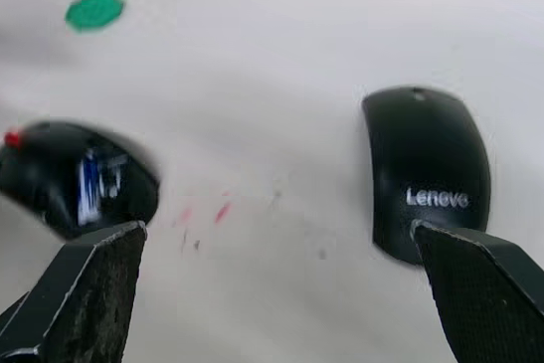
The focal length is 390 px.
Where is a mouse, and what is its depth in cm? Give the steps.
Position in the image: (430, 159)
Edge pixels: (373, 178), (489, 168)
Apparent span = sqrt((489 - 373)^2 + (178 - 168)^2) = 116 px
True span ≈ 5.2 cm
Depth = focal length * true span / apparent span = 390 * 5.2 / 116 = 17.5 cm
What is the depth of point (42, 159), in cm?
20.6
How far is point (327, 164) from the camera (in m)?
0.212
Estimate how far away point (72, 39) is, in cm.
30.2
